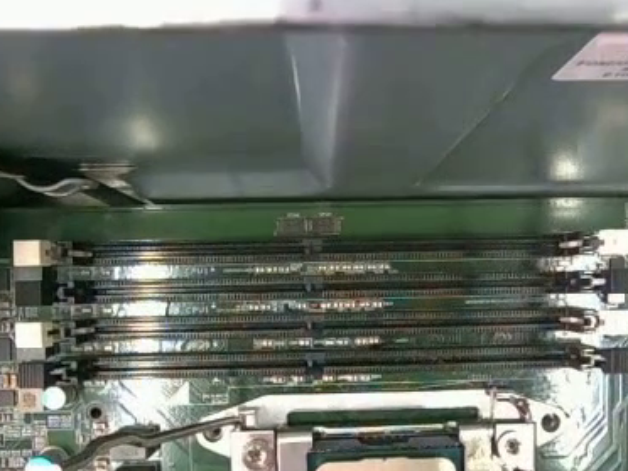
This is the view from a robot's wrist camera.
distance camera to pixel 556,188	0.177 meters
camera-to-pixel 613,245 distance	0.168 meters
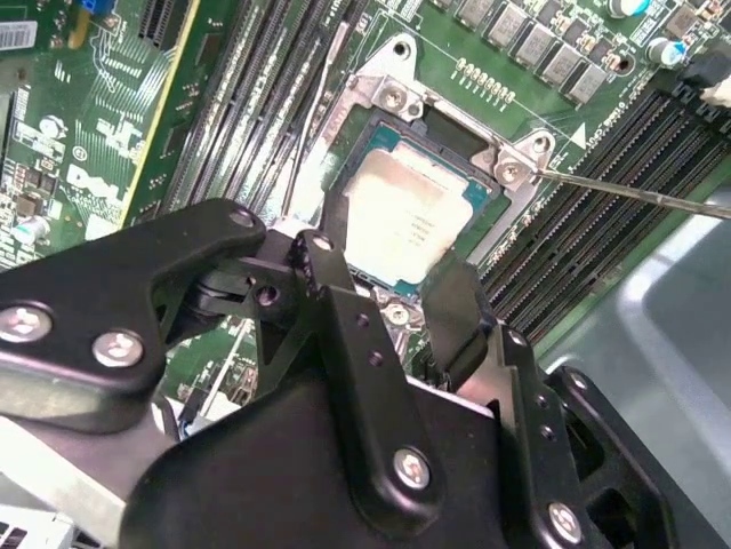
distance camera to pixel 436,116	0.150 meters
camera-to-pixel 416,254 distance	0.168 meters
